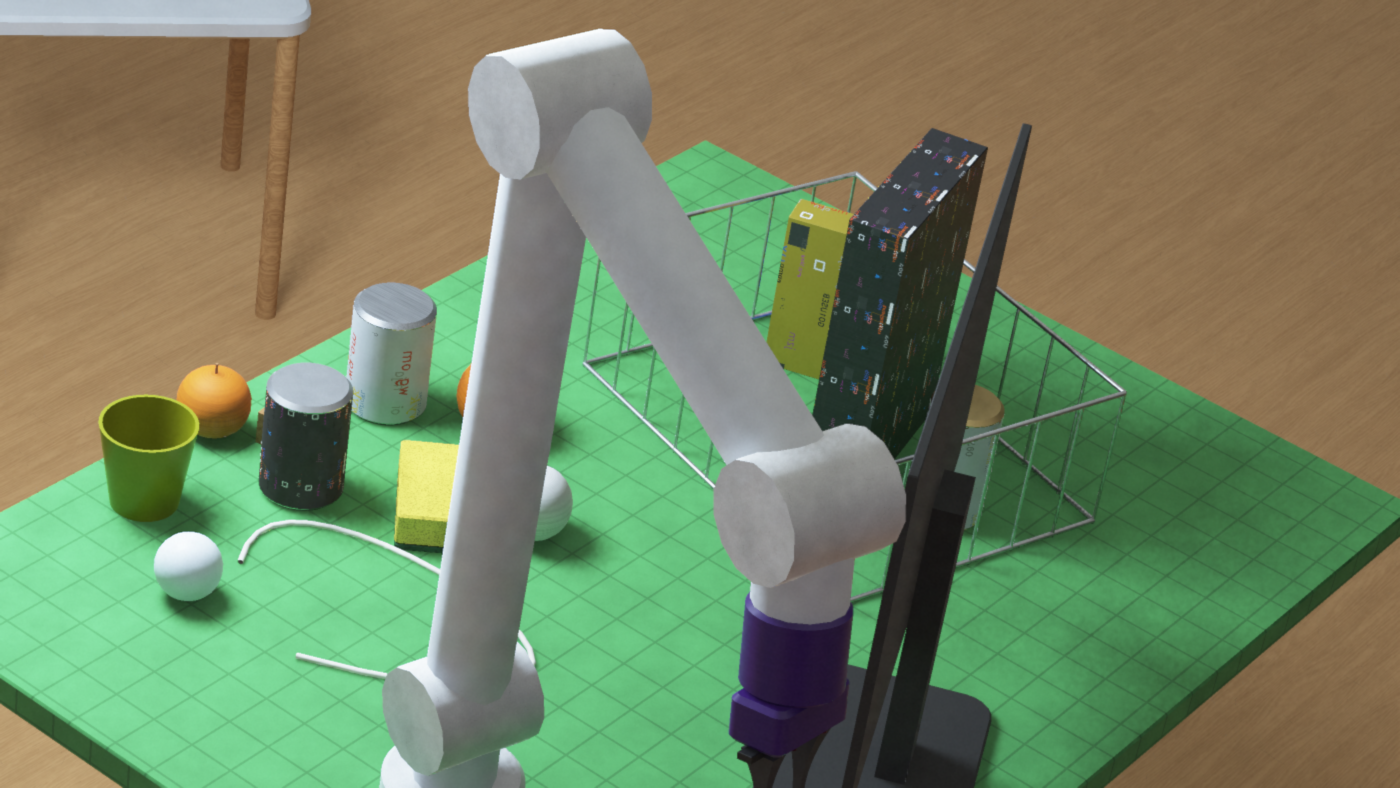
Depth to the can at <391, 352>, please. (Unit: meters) Depth: 3.13 m.
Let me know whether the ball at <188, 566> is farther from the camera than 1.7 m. yes
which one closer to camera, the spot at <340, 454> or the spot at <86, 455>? The spot at <340, 454> is the nearer one.
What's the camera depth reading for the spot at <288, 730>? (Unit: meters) I'd estimate 2.81 m.
